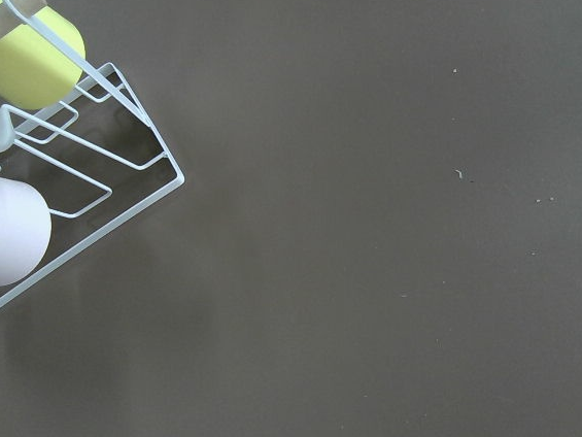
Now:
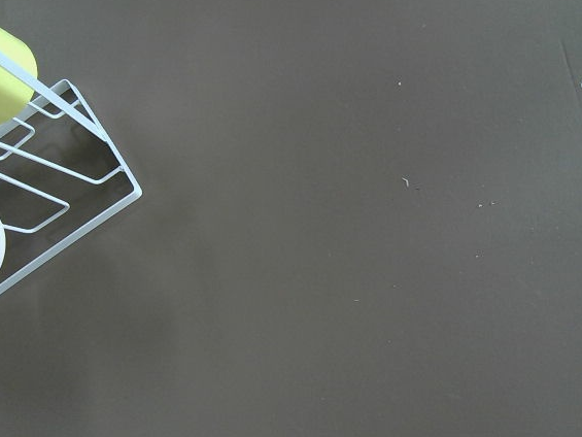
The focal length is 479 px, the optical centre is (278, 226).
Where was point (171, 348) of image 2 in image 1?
[211, 338]
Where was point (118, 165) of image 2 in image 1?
[162, 151]
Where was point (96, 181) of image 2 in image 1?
[139, 167]
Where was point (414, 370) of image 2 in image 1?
[464, 371]
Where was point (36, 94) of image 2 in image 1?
[84, 74]
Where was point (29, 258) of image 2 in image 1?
[71, 243]
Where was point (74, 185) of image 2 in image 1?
[117, 169]
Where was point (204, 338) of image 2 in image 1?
[245, 329]
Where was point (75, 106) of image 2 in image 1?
[120, 89]
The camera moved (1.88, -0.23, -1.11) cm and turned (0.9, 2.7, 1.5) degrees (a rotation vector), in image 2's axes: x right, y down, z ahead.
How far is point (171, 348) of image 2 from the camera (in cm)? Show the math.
Same point in image 1: (211, 338)
Lens distortion: small
Without the rotation = (211, 338) rotated by (-0.9, -2.7, -1.5) degrees = (191, 349)
Disparity in x = 191 - 171 = 20 px
Pixels from centre = 191 - 278 = -87 px
Depth = (focal length * move right - pixels from centre * move ahead) / disparity = (479 * 1.88 - (-87) * (-1.11)) / 20 = (900.52 - 96.57) / 20 = 803.95 / 20 = 40.2 cm
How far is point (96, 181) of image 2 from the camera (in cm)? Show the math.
Same point in image 1: (139, 167)
Lens distortion: small
Without the rotation = (139, 167) rotated by (-0.9, -2.7, -1.5) degrees = (113, 178)
Disparity in x = 113 - 96 = 17 px
Pixels from centre = 113 - 278 = -165 px
Depth = (focal length * move right - pixels from centre * move ahead) / disparity = (479 * 1.88 - (-165) * (-1.11)) / 17 = (900.52 - 183.15) / 17 = 717.37 / 17 = 42.2 cm
